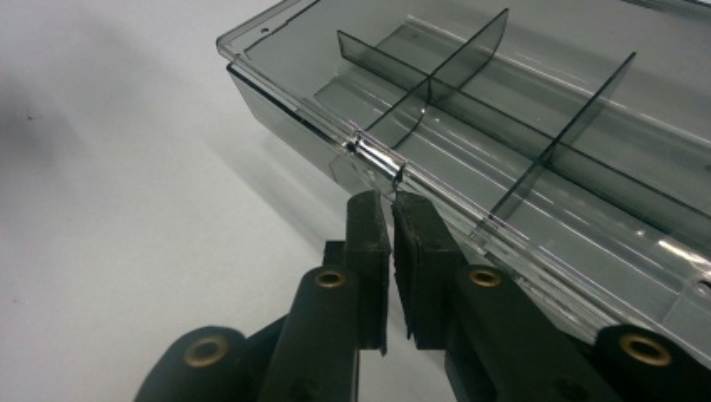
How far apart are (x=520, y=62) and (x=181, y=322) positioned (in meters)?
0.205

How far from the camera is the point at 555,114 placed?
0.560 feet

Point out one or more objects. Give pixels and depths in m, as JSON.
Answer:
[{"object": "shiny silvery clasp", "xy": [378, 159], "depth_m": 0.096}]

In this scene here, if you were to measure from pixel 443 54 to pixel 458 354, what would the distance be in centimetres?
17.8

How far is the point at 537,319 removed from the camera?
0.059 m

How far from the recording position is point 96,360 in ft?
0.476

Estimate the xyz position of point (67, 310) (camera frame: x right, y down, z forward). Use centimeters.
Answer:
(-12.6, 4.9, 15.9)

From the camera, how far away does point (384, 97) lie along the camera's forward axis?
0.193m

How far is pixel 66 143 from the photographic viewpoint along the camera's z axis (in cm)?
21.7

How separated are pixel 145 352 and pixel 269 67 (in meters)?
0.132

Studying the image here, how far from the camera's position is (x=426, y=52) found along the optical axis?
207mm

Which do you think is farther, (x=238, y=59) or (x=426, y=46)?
(x=426, y=46)

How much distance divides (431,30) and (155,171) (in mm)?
177

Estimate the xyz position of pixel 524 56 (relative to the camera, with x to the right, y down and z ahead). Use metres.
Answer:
(0.089, -0.076, 0.191)

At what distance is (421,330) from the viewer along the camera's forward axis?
3.05 inches

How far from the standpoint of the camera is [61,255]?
0.574 ft

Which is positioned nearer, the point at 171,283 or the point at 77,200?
the point at 171,283

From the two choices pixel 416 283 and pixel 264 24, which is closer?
pixel 416 283
